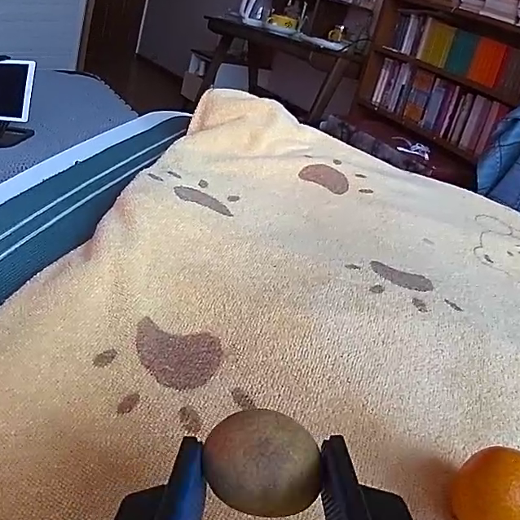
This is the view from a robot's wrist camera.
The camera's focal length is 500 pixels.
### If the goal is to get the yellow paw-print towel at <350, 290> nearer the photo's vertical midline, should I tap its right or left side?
Right

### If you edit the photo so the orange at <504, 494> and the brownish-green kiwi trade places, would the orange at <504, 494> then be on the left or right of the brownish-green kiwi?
Left

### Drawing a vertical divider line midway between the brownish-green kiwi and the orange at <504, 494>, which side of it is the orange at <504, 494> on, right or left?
Right

